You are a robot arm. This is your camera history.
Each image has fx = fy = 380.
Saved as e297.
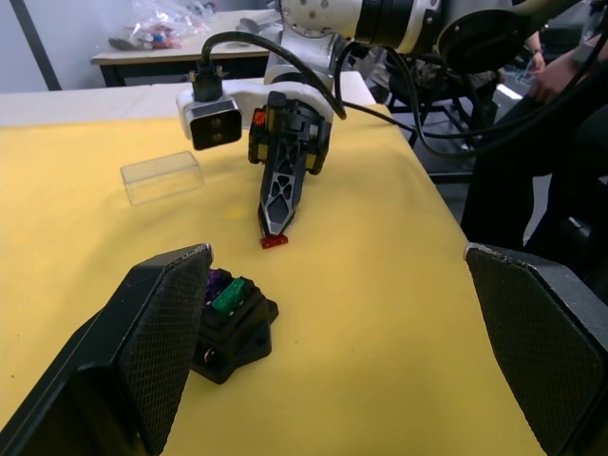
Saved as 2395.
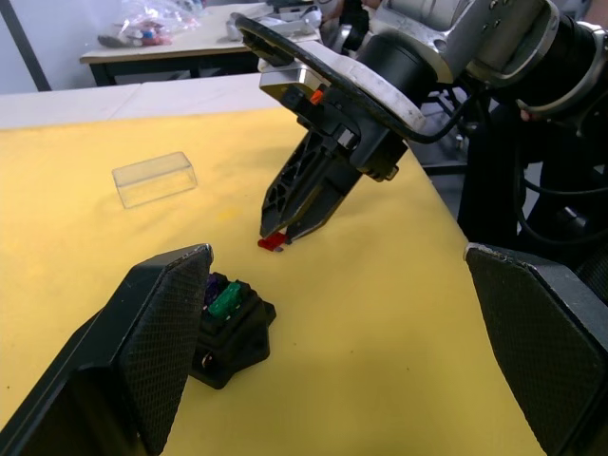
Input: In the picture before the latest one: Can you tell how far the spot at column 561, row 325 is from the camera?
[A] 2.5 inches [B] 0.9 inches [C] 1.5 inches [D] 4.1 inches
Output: A
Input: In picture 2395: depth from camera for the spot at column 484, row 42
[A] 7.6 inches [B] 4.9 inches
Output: A
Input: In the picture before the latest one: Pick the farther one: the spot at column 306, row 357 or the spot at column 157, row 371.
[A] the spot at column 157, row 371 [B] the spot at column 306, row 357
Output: B
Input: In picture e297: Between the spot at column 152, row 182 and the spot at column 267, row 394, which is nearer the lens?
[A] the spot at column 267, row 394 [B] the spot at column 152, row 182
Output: A
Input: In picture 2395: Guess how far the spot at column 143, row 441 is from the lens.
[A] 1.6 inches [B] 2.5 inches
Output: B
